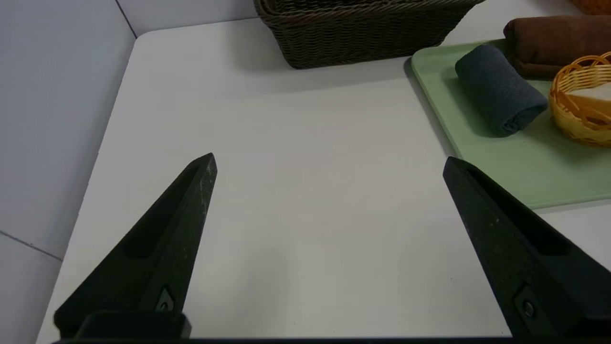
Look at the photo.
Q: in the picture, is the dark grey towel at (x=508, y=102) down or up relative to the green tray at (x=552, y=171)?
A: up
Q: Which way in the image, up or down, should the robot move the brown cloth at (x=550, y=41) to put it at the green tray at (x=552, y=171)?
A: down
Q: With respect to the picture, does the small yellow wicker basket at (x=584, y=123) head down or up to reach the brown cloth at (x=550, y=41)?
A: up
